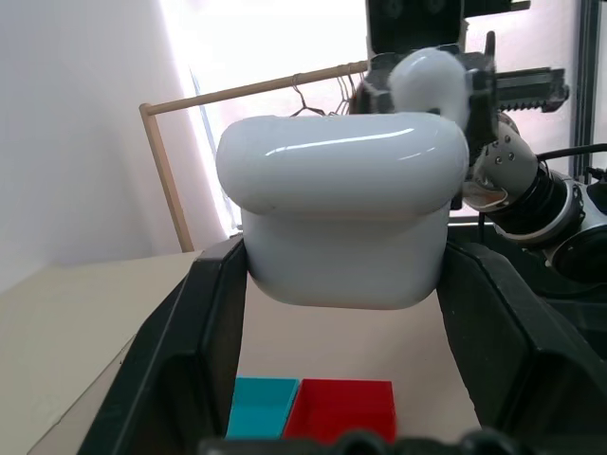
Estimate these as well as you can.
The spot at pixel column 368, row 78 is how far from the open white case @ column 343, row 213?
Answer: It's about 96 millimetres.
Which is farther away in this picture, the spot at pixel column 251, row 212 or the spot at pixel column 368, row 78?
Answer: The spot at pixel column 368, row 78 lies farther out.
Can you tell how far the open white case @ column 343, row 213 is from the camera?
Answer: That's 78 millimetres.
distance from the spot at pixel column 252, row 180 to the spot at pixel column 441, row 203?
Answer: 38 millimetres
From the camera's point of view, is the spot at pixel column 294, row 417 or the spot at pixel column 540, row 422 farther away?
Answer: the spot at pixel column 294, row 417
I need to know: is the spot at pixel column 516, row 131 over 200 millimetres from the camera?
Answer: Yes
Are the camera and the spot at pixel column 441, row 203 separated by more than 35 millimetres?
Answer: Yes
